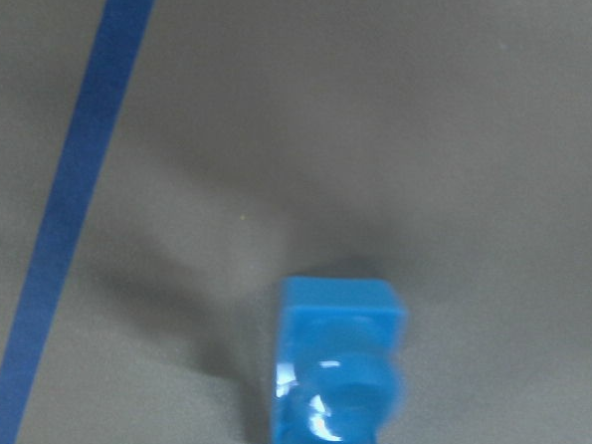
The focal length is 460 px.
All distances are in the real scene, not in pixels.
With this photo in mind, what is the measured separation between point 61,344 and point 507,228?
5.59 inches

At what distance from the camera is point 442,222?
0.141 metres

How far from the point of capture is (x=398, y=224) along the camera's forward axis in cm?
14.0

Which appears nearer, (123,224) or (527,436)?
(123,224)

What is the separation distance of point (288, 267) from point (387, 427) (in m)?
0.075

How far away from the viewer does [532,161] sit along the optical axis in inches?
5.43

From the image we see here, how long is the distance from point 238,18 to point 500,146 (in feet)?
0.268

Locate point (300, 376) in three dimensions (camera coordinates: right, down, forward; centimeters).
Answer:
(0.1, 3.9, 11.6)

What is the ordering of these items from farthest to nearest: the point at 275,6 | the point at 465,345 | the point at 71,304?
1. the point at 465,345
2. the point at 71,304
3. the point at 275,6

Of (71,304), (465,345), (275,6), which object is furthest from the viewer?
(465,345)

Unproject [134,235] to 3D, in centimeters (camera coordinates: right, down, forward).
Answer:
(-4.6, 0.4, 13.1)

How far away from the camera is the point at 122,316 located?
0.457ft

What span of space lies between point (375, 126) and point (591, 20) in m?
0.065

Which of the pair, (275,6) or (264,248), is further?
(264,248)

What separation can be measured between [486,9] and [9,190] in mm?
135

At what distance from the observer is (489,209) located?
0.465ft

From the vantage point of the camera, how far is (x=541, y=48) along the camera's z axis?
0.416 ft

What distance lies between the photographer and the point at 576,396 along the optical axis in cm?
17.4

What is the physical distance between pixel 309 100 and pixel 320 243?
1.65 inches

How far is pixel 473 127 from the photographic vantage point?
0.433ft

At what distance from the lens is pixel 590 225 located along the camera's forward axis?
0.148 m

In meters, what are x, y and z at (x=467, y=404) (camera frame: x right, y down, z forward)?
(0.062, 0.066, 0.168)
